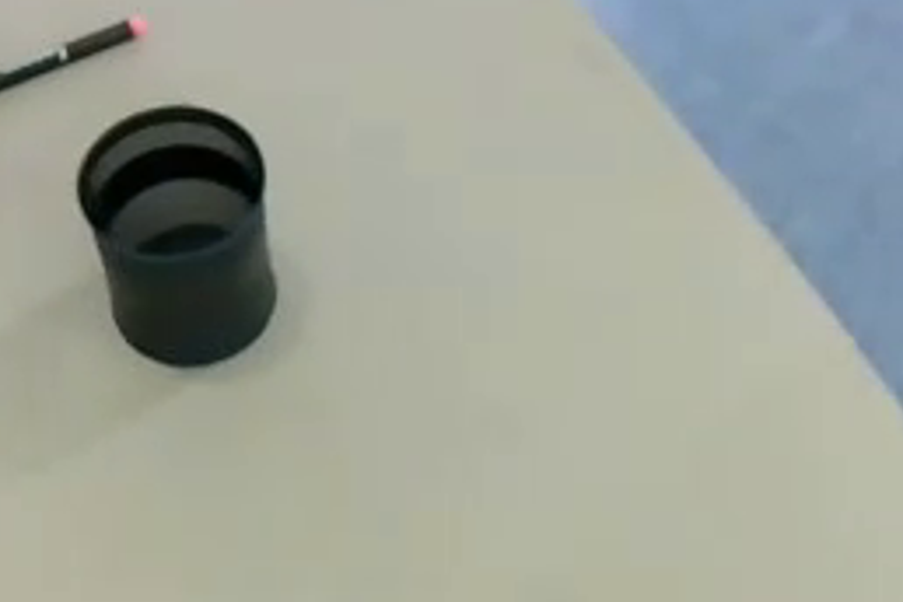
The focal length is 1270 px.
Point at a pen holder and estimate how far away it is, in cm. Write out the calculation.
Pixel: (176, 173)
Edge pixels: (150, 110), (223, 359)
Apparent span = √((223 − 150)² + (359 − 110)²) = 259 px
Physical span ≈ 12.2 cm
Depth = focal length × physical span / apparent span = 1270 × 12.2 / 259 = 59.8 cm
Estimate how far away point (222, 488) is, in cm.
58.4
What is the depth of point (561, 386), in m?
0.61
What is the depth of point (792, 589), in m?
0.56
